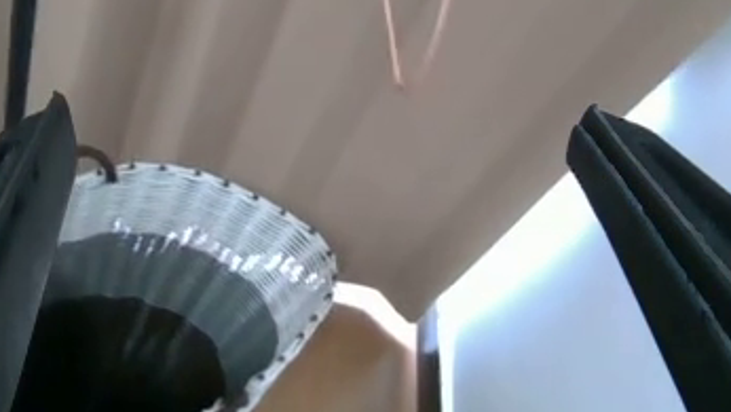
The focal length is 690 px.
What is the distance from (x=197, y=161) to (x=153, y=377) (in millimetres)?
362

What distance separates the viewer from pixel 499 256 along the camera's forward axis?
119.0cm

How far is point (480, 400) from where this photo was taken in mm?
1115

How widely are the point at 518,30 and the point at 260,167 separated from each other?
1.582ft

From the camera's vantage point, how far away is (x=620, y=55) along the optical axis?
0.912 metres

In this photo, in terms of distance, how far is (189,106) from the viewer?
1058mm

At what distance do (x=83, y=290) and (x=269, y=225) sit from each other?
320 millimetres

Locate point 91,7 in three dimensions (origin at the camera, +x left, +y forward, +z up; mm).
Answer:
(378, 896, 274)

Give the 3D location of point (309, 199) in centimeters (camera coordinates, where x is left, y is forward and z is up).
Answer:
(10.5, 125.8, 1.2)

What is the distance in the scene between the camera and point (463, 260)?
121.0 cm

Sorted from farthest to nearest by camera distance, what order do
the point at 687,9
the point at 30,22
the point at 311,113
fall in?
the point at 311,113, the point at 687,9, the point at 30,22

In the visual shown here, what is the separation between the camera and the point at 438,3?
3.029ft

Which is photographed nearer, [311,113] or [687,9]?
[687,9]

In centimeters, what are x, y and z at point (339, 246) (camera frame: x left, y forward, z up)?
(5.6, 136.5, -7.8)

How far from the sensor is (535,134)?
3.399 feet

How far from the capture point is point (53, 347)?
38.75 inches

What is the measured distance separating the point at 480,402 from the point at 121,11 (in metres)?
0.794

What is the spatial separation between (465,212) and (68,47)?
68.4 cm

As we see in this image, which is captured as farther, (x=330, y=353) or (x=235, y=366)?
(x=330, y=353)

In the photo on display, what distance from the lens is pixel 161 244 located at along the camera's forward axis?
0.948 m

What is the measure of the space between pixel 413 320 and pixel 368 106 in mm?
471

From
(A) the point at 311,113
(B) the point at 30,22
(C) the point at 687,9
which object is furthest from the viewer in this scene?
(A) the point at 311,113

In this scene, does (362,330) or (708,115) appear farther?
(362,330)
